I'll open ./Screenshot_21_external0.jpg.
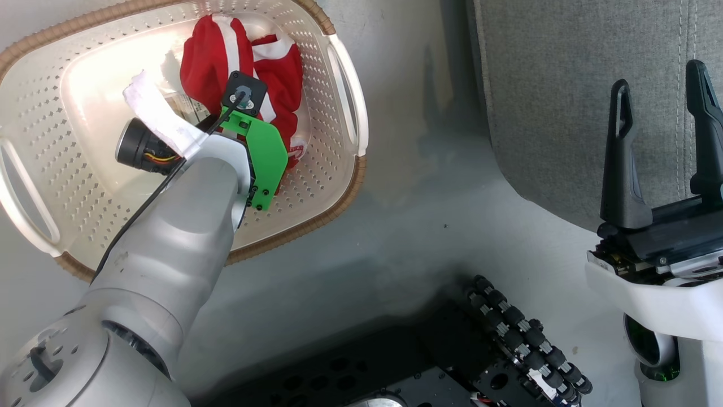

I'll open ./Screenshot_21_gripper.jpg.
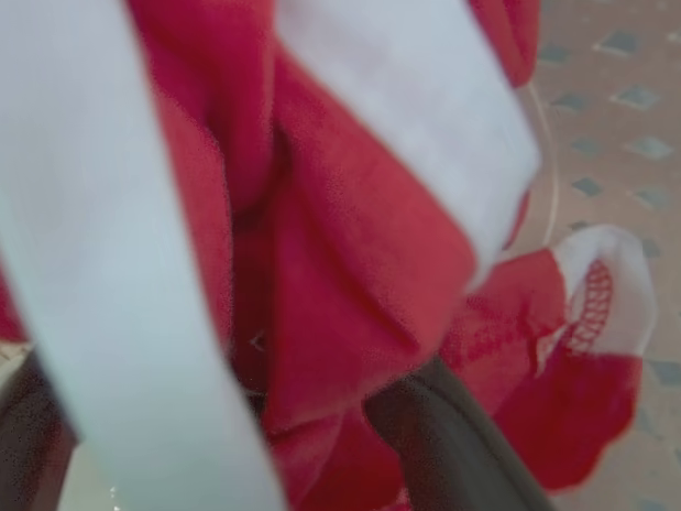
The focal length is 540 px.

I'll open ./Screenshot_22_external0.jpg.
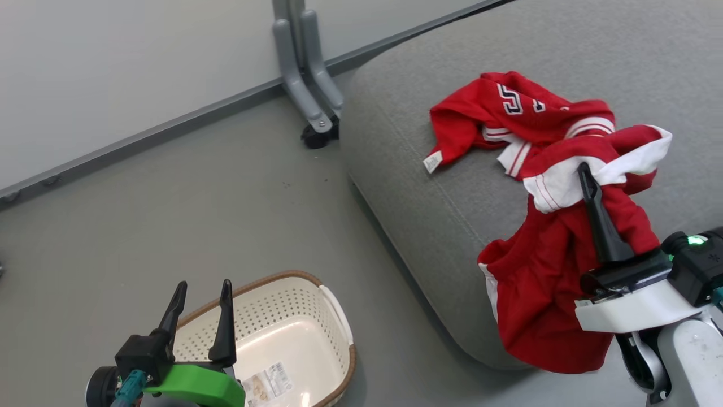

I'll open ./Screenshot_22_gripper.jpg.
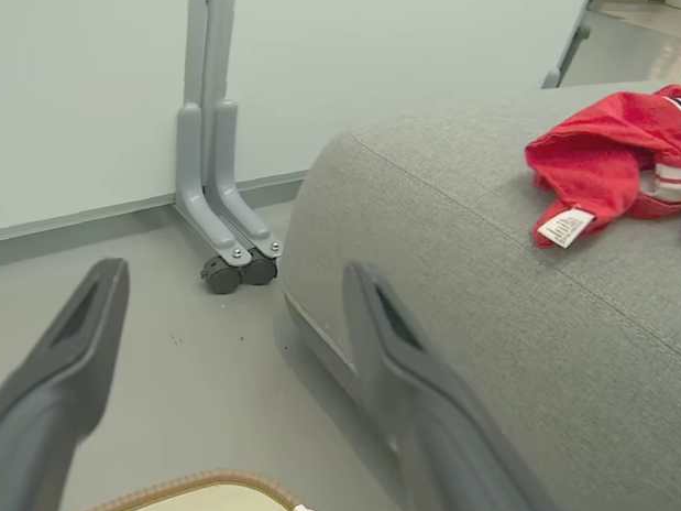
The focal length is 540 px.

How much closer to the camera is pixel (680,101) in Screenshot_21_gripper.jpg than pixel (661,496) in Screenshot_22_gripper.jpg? 266 mm
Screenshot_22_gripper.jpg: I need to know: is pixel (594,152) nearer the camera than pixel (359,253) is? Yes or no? yes
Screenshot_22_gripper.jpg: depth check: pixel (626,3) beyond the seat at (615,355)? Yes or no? yes
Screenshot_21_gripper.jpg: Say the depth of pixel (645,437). around 133 mm
